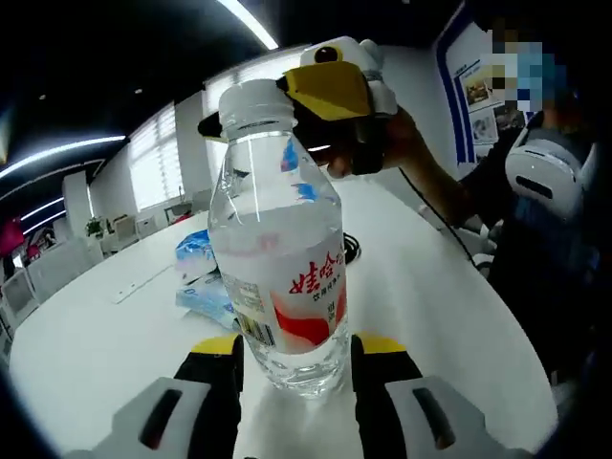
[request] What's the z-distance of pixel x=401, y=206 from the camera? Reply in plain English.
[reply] Maybe 582 mm.
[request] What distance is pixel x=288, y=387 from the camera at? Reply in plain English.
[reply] 98 mm or so.
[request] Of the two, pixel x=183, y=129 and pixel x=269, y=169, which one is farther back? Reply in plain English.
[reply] Probably pixel x=183, y=129.
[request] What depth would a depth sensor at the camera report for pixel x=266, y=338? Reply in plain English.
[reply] Close to 81 mm.
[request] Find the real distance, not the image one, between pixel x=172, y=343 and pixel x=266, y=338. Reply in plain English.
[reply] Around 166 mm, point to point.
